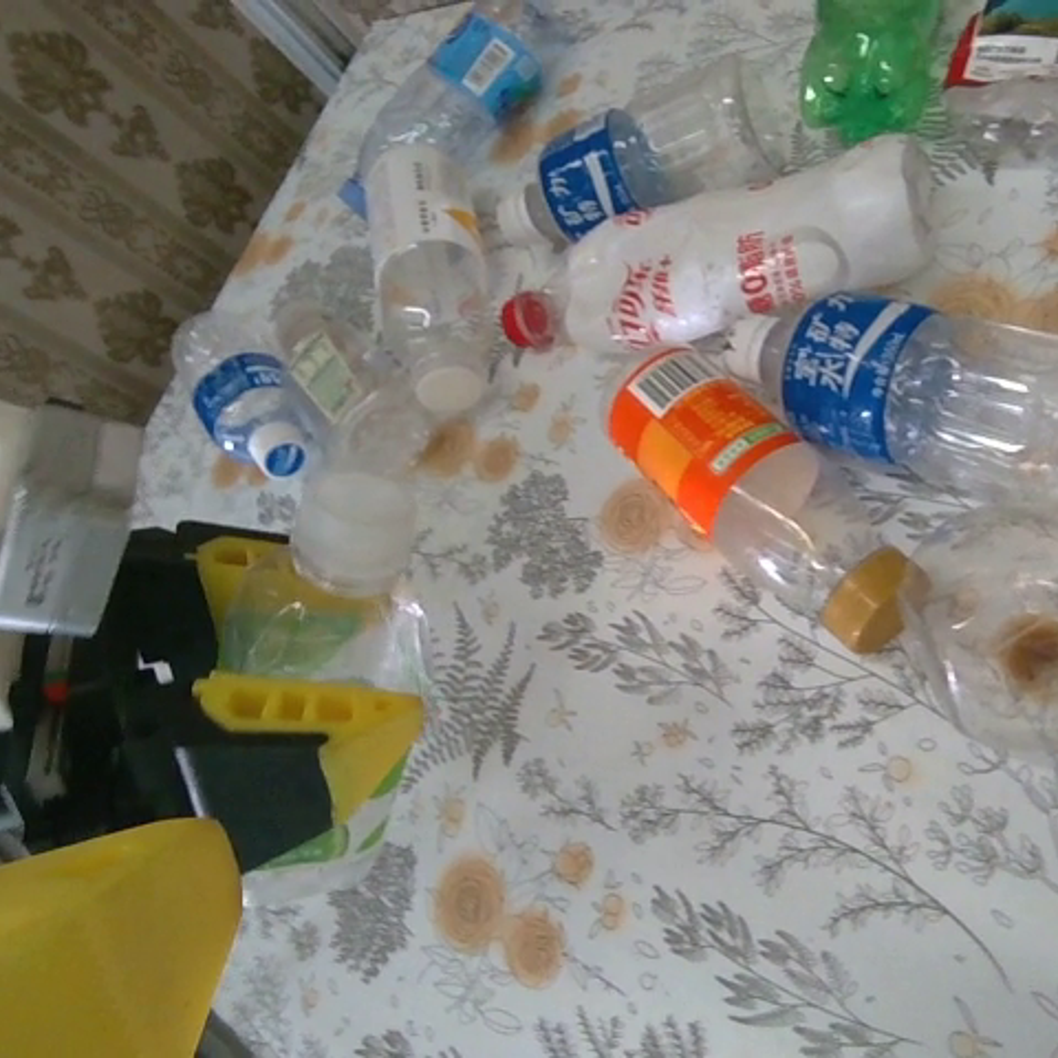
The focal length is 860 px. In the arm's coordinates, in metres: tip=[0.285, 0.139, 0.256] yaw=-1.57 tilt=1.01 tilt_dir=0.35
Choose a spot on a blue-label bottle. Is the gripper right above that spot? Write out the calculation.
Blue-label bottle: pixel (869, 364)
Where the gripper would land: (1008, 929)
Offset right in the image ~ -0.003 m
Offset up in the image ~ 0.188 m
Image right, in the arm's axes = (cos(yaw), sin(yaw)) = (cos(-1.57), sin(-1.57)) = (0.001, -1.000)
Image up, in the arm's axes = (-sin(yaw), cos(yaw)) = (1.000, 0.001)
Move = offset right * image right + offset up * image up = -0.003 * (0.001, -1.000) + 0.188 * (1.000, 0.001) = (0.188, 0.003) m
Goal = tip + move = (0.285, 0.139) + (0.188, 0.003) = (0.473, 0.142) m
Length of the move = sqrt(0.188**2 + 0.003**2) = 0.188 m
Lined up (within 0.02 m)? 0.188 >= 0.02, so no
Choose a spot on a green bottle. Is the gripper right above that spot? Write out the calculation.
Green bottle: pixel (869, 58)
Where the gripper would land: (1008, 929)
Offset right in the image ~ 0.019 m (as if seen from straight overhead; perspective puts the point's pixel left of the landing spot)
Offset up in the image ~ 0.364 m
Image right, in the arm's axes = (cos(yaw), sin(yaw)) = (cos(-1.57), sin(-1.57)) = (0.001, -1.000)
Image up, in the arm's axes = (-sin(yaw), cos(yaw)) = (1.000, 0.001)
Move = offset right * image right + offset up * image up = 0.019 * (0.001, -1.000) + 0.364 * (1.000, 0.001) = (0.364, -0.019) m
Goal = tip + move = (0.285, 0.139) + (0.364, -0.019) = (0.649, 0.120) m
Length of the move = sqrt(0.364**2 + (-0.019)**2) = 0.364 m
Lined up (within 0.02 m)? 0.364 >= 0.02, so no
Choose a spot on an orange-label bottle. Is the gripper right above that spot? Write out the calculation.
Orange-label bottle: pixel (704, 441)
Where the gripper would land: (1008, 929)
Offset right in the image ~ -0.072 m
Offset up in the image ~ 0.178 m
Image right, in the arm's axes = (cos(yaw), sin(yaw)) = (cos(-1.57), sin(-1.57)) = (0.001, -1.000)
Image up, in the arm's axes = (-sin(yaw), cos(yaw)) = (1.000, 0.001)
Move = offset right * image right + offset up * image up = -0.072 * (0.001, -1.000) + 0.178 * (1.000, 0.001) = (0.178, 0.072) m
Goal = tip + move = (0.285, 0.139) + (0.178, 0.072) = (0.463, 0.211) m
Length of the move = sqrt(0.178**2 + 0.072**2) = 0.192 m
Lined up (within 0.02 m)? 0.192 >= 0.02, so no
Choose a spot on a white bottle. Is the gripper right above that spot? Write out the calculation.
White bottle: pixel (737, 265)
Where the gripper would land: (1008, 929)
Offset right in the image ~ -0.058 m
Offset up in the image ~ 0.280 m
Image right, in the arm's axes = (cos(yaw), sin(yaw)) = (cos(-1.57), sin(-1.57)) = (0.001, -1.000)
Image up, in the arm's axes = (-sin(yaw), cos(yaw)) = (1.000, 0.001)
Move = offset right * image right + offset up * image up = -0.058 * (0.001, -1.000) + 0.280 * (1.000, 0.001) = (0.280, 0.058) m
Goal = tip + move = (0.285, 0.139) + (0.280, 0.058) = (0.565, 0.197) m
Length of the move = sqrt(0.280**2 + 0.058**2) = 0.286 m
Lined up (within 0.02 m)? 0.286 >= 0.02, so no
